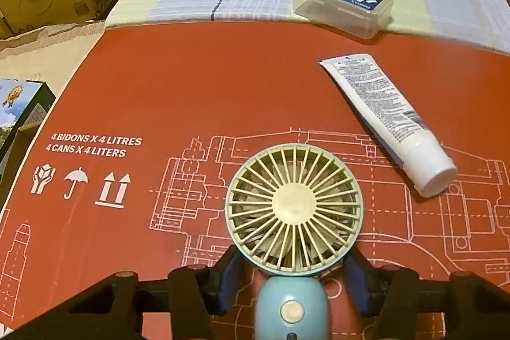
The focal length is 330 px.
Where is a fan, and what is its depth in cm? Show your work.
Pixel: (294, 200)
Edge pixels: (225, 210), (362, 210)
Span in the image = 362 - 225 = 137 px
True span ≈ 6.0 cm
Depth = focal length * true span / span in the image = 330 * 6.0 / 137 = 14.5 cm
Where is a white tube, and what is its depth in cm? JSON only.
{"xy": [385, 110], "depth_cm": 21.2}
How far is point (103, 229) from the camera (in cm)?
18.1
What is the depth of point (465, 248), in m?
0.178
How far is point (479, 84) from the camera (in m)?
0.253
